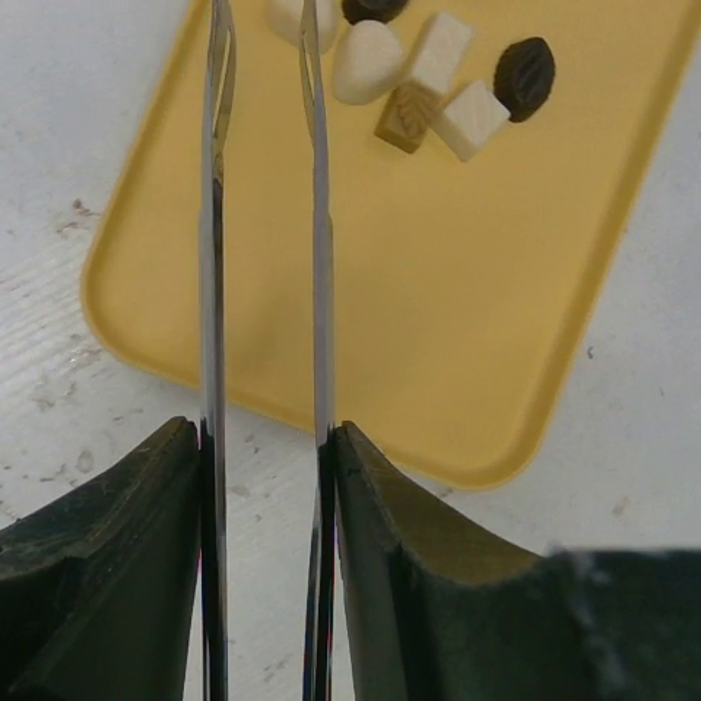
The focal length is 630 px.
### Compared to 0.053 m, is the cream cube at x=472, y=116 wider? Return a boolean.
False

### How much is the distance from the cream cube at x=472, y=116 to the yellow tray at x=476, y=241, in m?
0.056 m.

